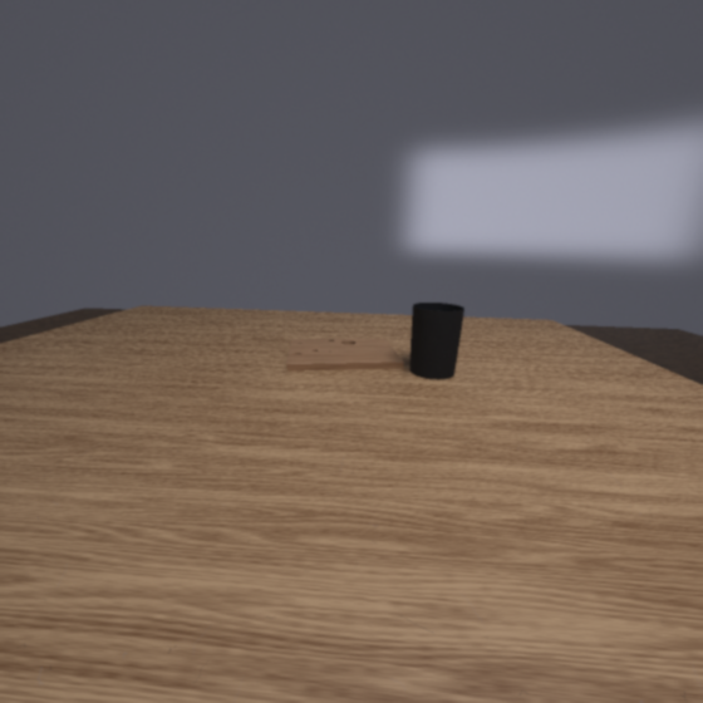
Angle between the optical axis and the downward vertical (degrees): 72 deg
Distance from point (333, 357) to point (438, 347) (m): 0.18 meters
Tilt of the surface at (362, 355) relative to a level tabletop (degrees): 0 deg
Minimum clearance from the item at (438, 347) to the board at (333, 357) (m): 0.01 meters
